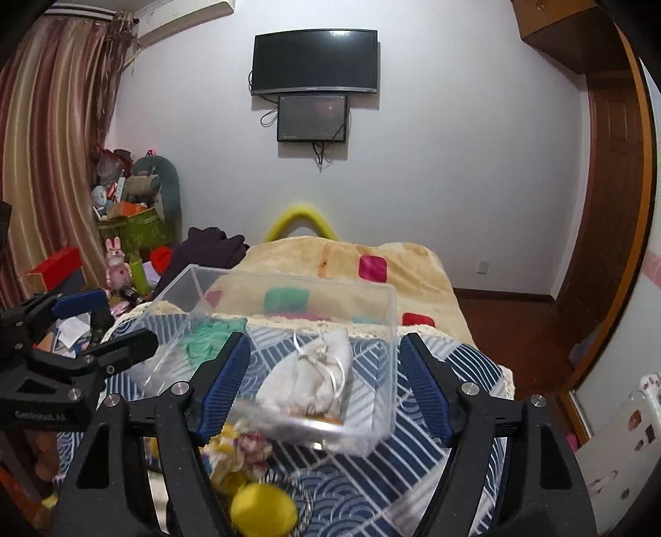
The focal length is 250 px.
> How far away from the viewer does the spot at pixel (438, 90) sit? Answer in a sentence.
The spot at pixel (438, 90) lies at roughly 110.7 cm from the camera.
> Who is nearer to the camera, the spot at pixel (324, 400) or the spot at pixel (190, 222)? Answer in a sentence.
For the spot at pixel (324, 400) versus the spot at pixel (190, 222), closer to the camera is the spot at pixel (324, 400).
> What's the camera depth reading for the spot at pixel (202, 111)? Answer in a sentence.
The spot at pixel (202, 111) has a depth from the camera of 130.5 cm.
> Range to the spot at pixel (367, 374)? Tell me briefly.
The depth of the spot at pixel (367, 374) is 25.3 cm.
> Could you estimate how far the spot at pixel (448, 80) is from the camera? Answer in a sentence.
Along the camera's viewing axis, the spot at pixel (448, 80) is 106.0 cm out.
